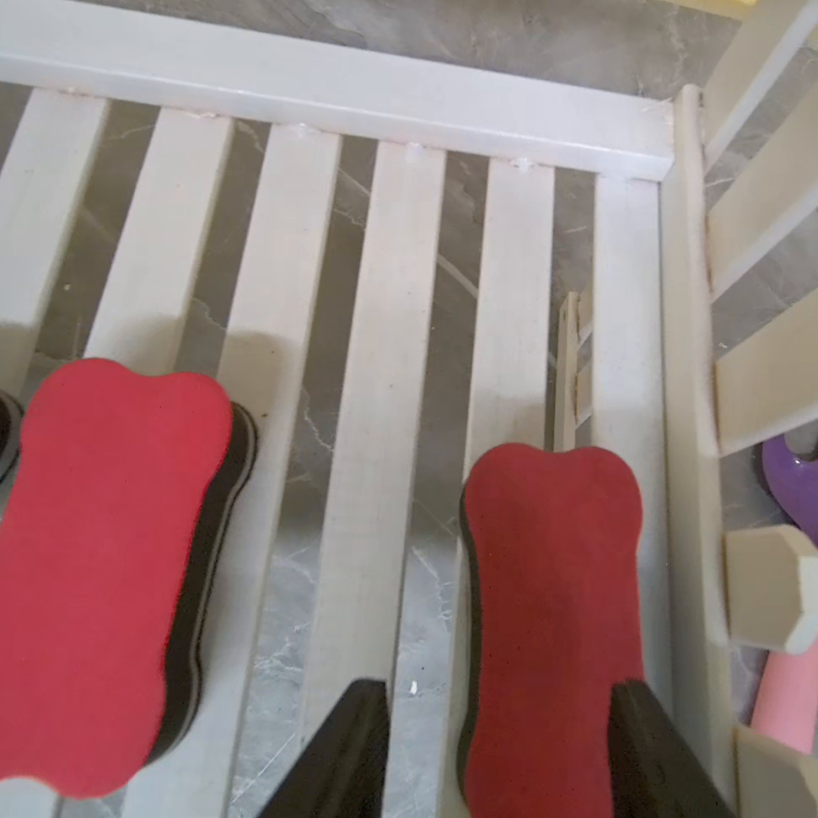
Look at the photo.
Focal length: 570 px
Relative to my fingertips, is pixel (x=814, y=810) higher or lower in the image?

lower

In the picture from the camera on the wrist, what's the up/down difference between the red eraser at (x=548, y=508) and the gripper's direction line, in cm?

up 1.4

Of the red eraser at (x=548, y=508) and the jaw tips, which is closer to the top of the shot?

the red eraser at (x=548, y=508)

